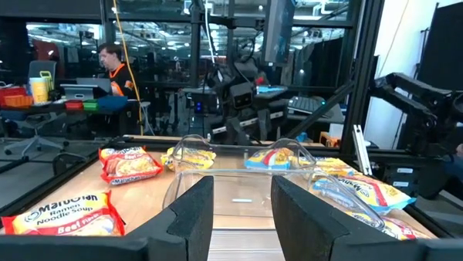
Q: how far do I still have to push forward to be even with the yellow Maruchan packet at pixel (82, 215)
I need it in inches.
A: approx. 8.0 inches
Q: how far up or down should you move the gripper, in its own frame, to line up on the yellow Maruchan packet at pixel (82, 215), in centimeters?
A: down: 16.8 centimeters
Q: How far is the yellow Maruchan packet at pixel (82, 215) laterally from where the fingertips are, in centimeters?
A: left: 20.6 centimeters
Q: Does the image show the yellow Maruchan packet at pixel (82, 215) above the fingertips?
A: no
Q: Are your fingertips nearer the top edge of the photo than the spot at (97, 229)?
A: yes
